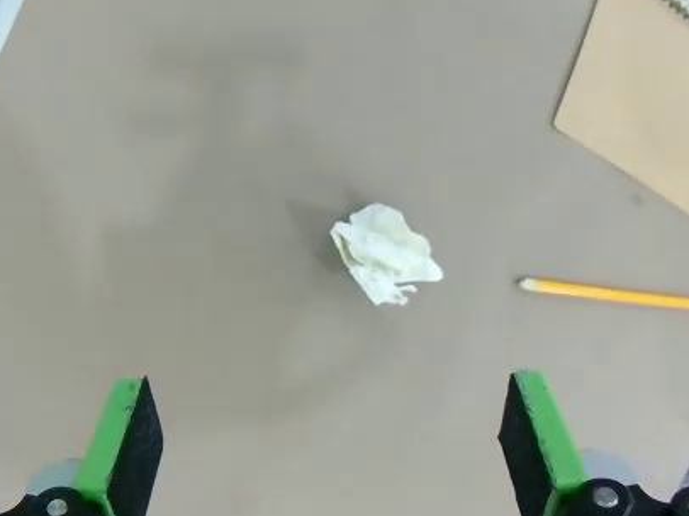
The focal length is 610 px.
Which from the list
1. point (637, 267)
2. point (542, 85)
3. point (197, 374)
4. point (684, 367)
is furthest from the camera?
point (684, 367)

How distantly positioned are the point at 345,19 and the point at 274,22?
41 mm

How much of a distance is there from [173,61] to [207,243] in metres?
0.100

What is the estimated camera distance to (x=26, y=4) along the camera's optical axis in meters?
0.283

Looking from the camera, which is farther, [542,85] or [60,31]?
[542,85]

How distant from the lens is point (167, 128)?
1.035 feet

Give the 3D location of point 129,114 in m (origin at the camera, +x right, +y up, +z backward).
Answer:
(-0.114, 0.075, -0.309)

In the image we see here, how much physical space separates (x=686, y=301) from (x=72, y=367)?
428 millimetres

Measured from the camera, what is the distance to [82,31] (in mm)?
294

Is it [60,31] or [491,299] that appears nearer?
[60,31]

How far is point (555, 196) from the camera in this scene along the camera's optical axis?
383 mm

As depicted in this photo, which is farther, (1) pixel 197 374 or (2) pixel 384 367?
(2) pixel 384 367

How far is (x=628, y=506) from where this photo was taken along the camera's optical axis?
8.9 cm

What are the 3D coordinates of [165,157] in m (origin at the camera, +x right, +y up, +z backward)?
(-0.096, 0.053, -0.318)

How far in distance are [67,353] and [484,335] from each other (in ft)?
0.828

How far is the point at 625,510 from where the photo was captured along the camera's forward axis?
0.088m

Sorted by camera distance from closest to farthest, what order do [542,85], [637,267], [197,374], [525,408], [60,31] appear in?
[525,408], [60,31], [197,374], [542,85], [637,267]

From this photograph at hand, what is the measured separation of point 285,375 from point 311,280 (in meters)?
0.058

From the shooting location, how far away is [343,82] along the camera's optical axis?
33.6cm

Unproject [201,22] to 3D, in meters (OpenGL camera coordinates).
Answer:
(-0.078, 0.126, -0.310)

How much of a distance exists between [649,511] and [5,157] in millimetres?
325

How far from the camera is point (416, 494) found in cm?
39.3

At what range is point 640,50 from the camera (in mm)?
385
